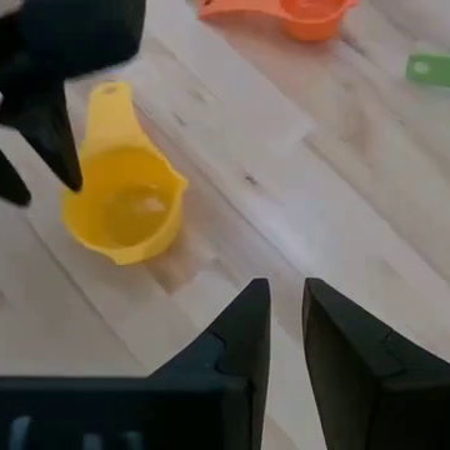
Suppose a bug flipped the camera feed horizontally. Would the yellow cup near [121, 216] then show up to the left or right of the orange cup near [310, 18]?
Options: left | right
right
If the camera pans steadily, which direction, left or right, makes the orange cup near [310, 18] drop out of view soonest?
Options: left | right
left
